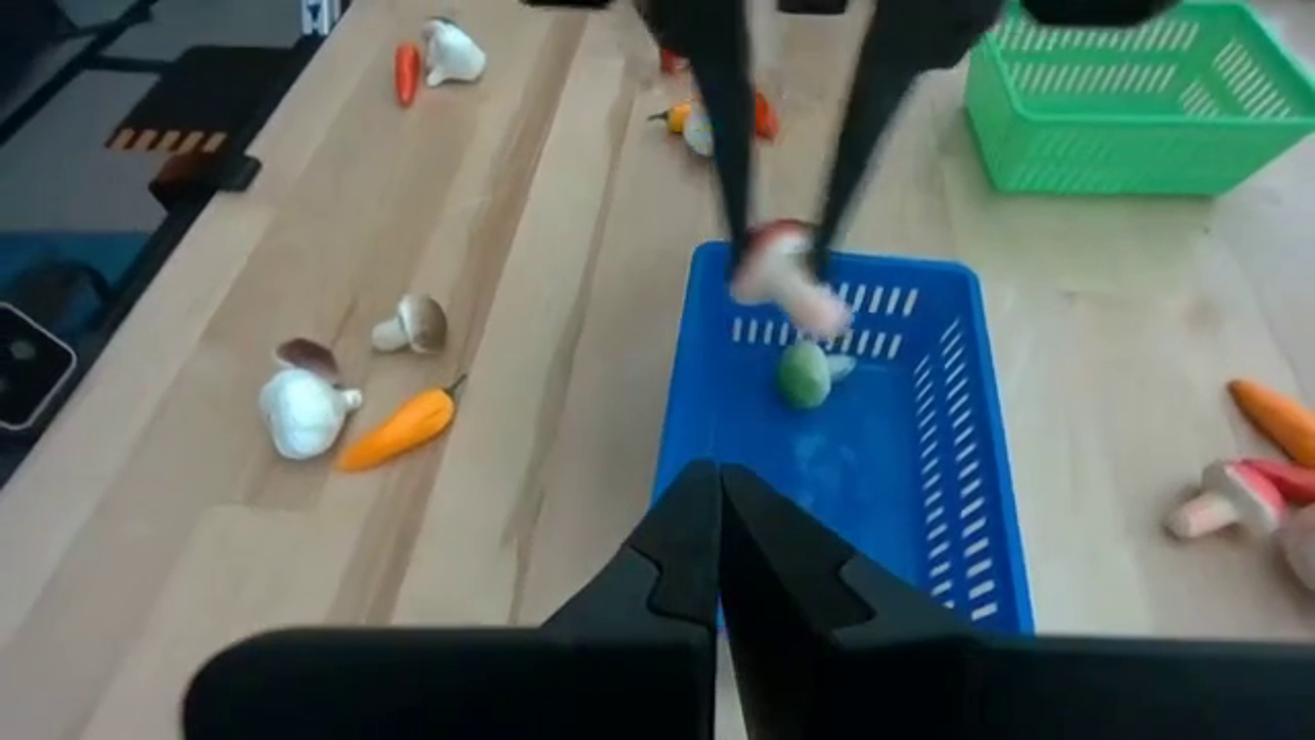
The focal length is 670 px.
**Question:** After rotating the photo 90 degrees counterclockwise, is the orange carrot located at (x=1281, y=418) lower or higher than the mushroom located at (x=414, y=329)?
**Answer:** higher

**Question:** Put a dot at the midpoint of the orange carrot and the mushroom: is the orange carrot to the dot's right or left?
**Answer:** right

